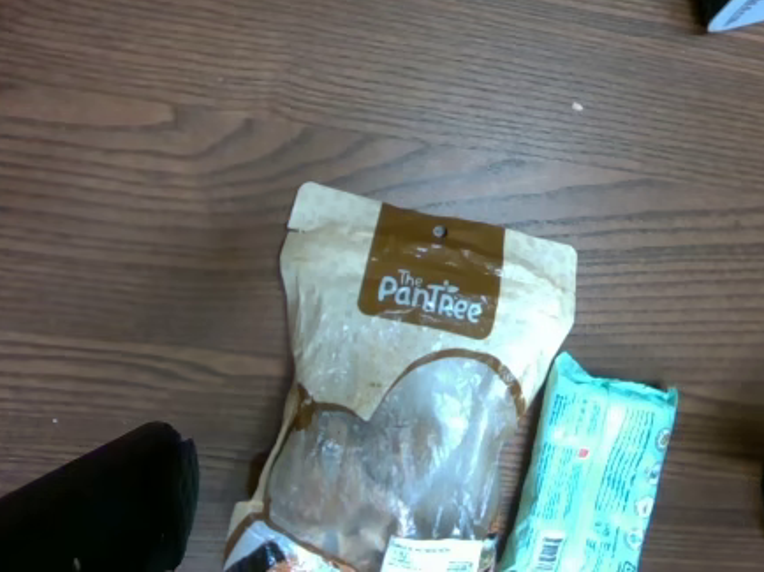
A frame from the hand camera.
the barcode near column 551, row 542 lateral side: right
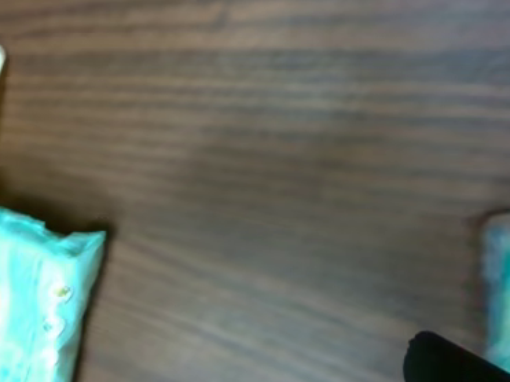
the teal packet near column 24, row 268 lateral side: left
